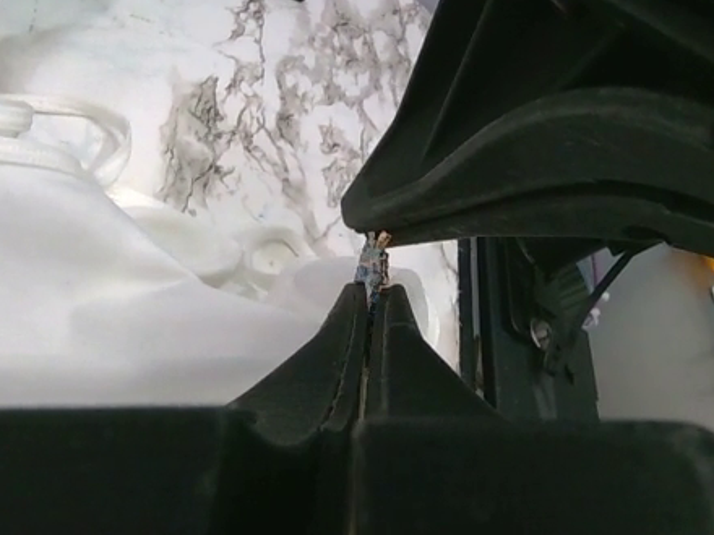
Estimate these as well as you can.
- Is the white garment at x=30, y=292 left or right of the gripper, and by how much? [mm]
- From here, 128 millimetres left.
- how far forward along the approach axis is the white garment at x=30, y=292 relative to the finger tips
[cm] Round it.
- Approximately 4 centimetres.
